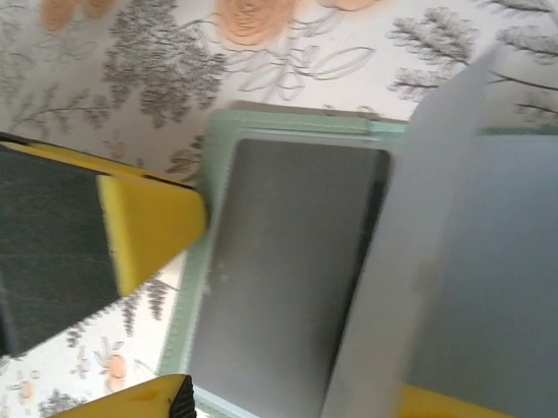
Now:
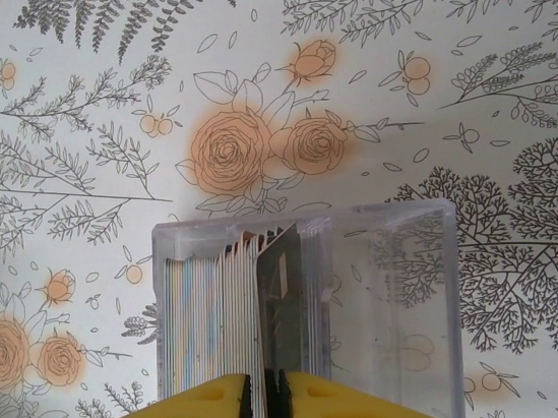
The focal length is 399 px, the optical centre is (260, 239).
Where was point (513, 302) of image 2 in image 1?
out of view
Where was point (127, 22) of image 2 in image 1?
out of view
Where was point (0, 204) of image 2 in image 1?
out of view
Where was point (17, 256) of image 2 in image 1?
out of view
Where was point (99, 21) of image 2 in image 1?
out of view
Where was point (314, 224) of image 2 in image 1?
out of view
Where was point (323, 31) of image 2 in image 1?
out of view
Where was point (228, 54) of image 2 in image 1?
out of view
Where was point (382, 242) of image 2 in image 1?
out of view
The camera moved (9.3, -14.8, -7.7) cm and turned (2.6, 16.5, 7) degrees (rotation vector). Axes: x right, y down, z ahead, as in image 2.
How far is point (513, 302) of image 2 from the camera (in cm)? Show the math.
Same point in image 1: out of view, so can't triangulate
Depth ≈ 15.2 cm
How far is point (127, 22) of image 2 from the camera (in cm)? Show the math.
Same point in image 1: out of view, so can't triangulate
Depth ≈ 21.1 cm
